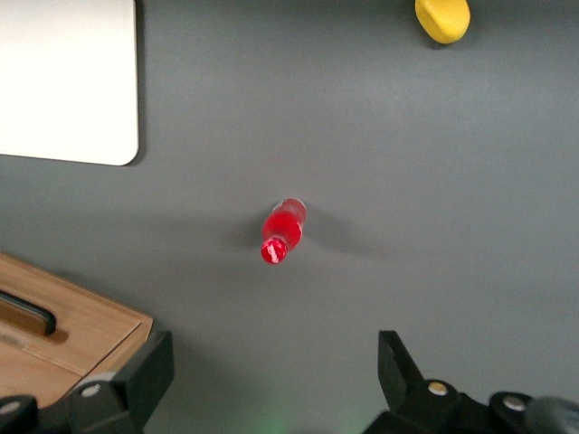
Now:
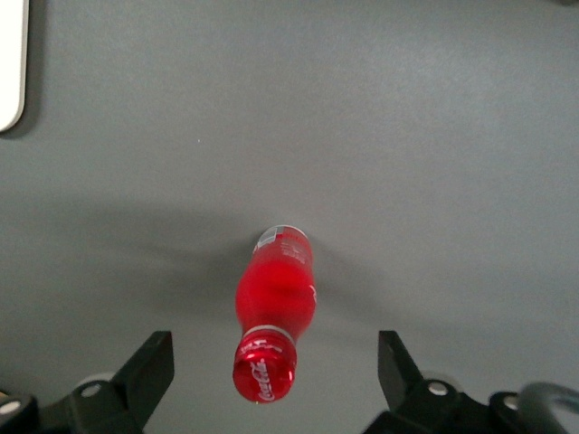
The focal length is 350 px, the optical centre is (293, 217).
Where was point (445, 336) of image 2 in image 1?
[393, 256]
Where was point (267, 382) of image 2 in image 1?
[272, 255]
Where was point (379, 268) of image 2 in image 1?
[346, 218]
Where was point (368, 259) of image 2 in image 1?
[339, 213]
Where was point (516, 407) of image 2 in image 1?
on the gripper
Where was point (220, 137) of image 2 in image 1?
[244, 151]
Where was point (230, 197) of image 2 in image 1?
[254, 185]
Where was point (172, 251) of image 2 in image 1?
[225, 220]
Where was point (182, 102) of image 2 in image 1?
[221, 134]
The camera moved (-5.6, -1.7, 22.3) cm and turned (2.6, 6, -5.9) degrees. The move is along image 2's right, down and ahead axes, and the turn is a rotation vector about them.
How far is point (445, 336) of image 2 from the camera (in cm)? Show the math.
Same point in image 1: (393, 256)
Lens distortion: small
With the camera's turn undone = (393, 256) rotated by (-2.6, -6, 5.9) degrees = (350, 279)
Shift in x = 350 - 445 = -95 px
Pixels from centre = 350 - 293 = 57 px
Depth = (focal length * move right - pixels from centre * move ahead) / shift = (350 * (-5.6) - 57 * 22.3) / (-95) = (-1960 - 1271.1) / (-95) = -3231.1 / (-95) = 34.0 cm
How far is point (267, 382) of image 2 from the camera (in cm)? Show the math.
Same point in image 1: (272, 255)
Lens distortion: small
With the camera's turn undone = (272, 255) rotated by (-2.6, -6, 5.9) degrees = (230, 267)
Shift in y = 267 - 382 = -115 px
Pixels from centre = 267 - 217 = 50 px
Depth = (focal length * move down - pixels from centre * move ahead) / shift = (350 * (-1.7) - 50 * 22.3) / (-115) = (-595 - 1115) / (-115) = -1710 / (-115) = 14.9 cm
